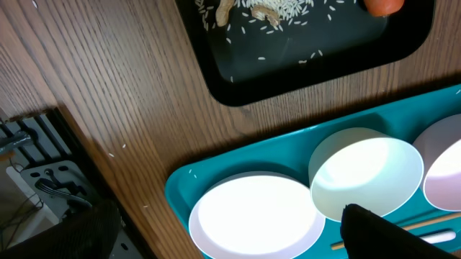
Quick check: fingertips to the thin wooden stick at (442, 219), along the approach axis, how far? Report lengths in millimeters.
around 184 millimeters
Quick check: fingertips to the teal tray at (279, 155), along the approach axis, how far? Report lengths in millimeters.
around 176 millimeters
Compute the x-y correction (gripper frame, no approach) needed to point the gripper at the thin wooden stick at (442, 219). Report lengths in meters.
0.317 meters right, 0.200 meters down
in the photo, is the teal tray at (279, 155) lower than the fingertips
no
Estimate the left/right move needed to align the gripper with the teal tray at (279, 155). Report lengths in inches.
2.3 inches right
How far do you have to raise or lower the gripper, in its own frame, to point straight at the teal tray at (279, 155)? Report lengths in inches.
3.3 inches down
